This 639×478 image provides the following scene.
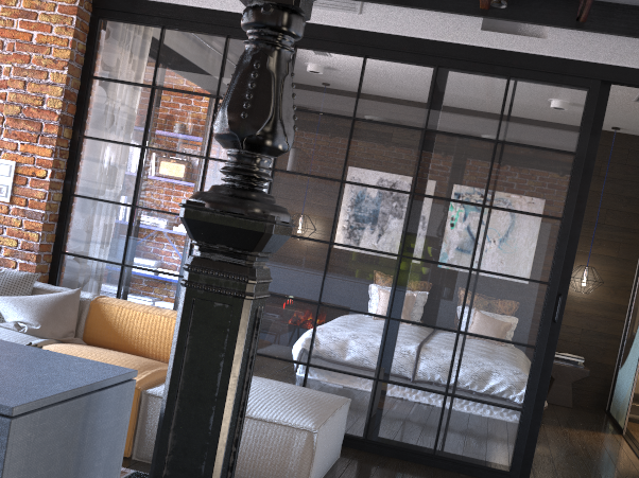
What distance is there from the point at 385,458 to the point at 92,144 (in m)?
2.67

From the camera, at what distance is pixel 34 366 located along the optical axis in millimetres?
2090

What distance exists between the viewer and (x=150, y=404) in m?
4.46

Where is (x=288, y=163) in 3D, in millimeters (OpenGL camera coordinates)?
(-190, 452, -5721)

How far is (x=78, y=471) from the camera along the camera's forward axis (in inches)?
79.4

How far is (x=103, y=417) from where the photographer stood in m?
2.11

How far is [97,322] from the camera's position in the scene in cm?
531

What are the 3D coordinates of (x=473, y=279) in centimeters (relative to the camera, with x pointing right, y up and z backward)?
(90, -24, -550)

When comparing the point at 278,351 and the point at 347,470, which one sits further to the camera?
the point at 278,351

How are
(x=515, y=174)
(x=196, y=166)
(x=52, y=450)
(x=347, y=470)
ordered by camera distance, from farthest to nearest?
(x=196, y=166) > (x=515, y=174) > (x=347, y=470) > (x=52, y=450)

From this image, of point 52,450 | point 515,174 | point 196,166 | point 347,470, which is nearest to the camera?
point 52,450

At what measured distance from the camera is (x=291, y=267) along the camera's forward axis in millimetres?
5702

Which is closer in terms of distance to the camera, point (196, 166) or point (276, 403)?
point (276, 403)

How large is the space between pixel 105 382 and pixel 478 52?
394 cm

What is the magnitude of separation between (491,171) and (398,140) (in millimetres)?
572

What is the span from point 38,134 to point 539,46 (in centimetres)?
303

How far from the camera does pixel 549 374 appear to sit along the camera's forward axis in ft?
17.9

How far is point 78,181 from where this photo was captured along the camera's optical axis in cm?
597

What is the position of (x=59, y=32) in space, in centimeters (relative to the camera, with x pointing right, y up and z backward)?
(-158, 126, -579)

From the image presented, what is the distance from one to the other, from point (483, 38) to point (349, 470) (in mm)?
2558

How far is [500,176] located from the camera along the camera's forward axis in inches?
216

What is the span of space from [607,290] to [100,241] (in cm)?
552

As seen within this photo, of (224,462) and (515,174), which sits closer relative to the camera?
(224,462)
